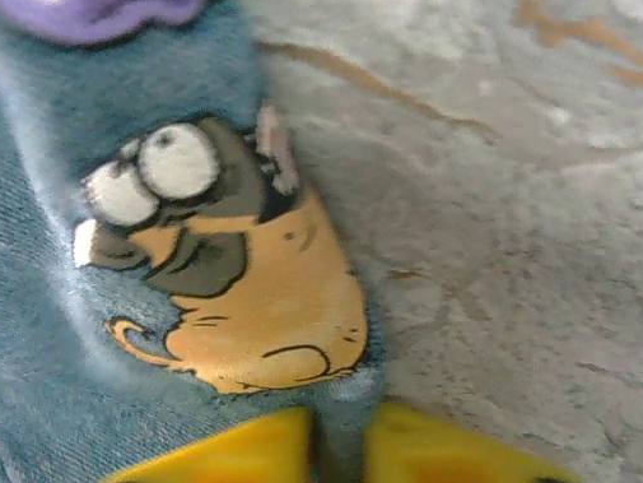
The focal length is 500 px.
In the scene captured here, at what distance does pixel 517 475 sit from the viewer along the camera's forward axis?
64 millimetres

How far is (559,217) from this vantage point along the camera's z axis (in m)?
0.07

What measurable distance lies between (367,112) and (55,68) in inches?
1.73

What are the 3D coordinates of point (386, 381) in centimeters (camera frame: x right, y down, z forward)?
(1.1, 2.5, 8.7)

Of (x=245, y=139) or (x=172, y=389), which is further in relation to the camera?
(x=172, y=389)

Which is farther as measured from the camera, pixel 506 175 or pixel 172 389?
pixel 172 389

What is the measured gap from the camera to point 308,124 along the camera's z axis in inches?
2.85

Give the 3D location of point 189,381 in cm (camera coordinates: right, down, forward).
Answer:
(-2.5, 2.6, 9.4)

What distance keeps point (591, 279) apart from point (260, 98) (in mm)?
54

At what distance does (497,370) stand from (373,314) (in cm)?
2.2

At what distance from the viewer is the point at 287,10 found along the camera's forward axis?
0.07 m

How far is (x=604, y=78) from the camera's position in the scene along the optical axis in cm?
6.0

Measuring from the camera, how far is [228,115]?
6.8 cm

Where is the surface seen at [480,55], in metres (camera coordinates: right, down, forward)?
(0.020, -0.024, 0.063)

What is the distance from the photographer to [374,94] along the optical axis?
68mm

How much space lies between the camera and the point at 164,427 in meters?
0.10

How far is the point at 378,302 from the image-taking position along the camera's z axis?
0.267 ft

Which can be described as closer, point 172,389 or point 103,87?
point 103,87

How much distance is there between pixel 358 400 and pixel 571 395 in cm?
3.5

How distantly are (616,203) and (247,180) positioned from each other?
50mm

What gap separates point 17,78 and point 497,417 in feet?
0.30
